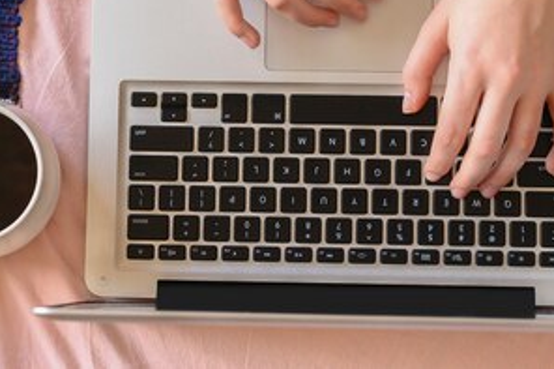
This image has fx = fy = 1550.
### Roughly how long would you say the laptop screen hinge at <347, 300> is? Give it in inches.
Approximately 9.0in

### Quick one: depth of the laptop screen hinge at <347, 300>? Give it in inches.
Approximately 37.1in

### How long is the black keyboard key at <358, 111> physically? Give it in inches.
Approximately 3.5in

